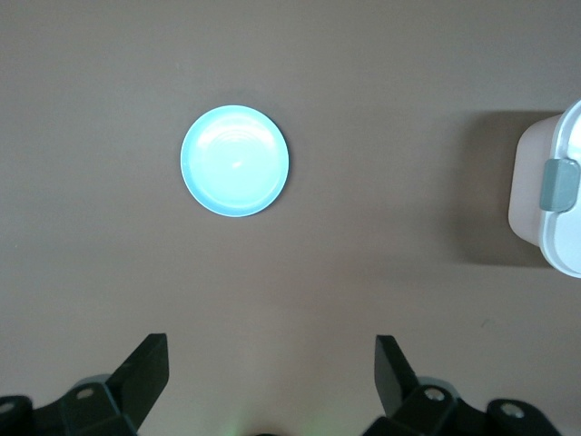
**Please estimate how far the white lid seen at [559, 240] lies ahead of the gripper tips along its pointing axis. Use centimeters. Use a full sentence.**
The forward offset of the white lid seen at [559, 240] from the gripper's fingertips along the gripper's axis is 28.1 cm.

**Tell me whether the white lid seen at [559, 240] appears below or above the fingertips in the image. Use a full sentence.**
The white lid seen at [559, 240] appears above the fingertips in the image.

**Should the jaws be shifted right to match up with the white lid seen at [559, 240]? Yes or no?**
yes

